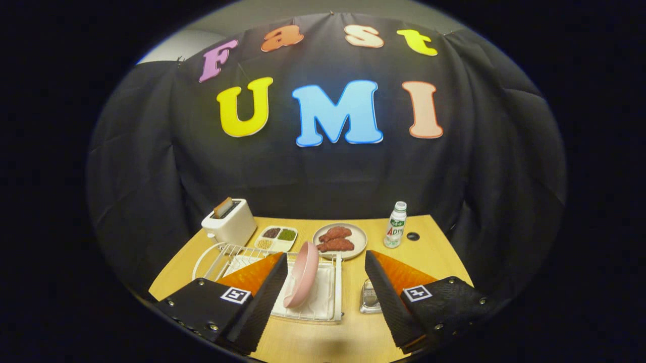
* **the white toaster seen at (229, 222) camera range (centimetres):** 51.2
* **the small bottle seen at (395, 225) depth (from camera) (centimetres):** 48.6
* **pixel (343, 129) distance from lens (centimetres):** 62.3
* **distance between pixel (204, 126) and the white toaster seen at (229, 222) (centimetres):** 60.6
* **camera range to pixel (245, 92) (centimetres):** 57.0
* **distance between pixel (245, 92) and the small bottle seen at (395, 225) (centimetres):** 88.6
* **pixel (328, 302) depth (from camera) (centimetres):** 33.6
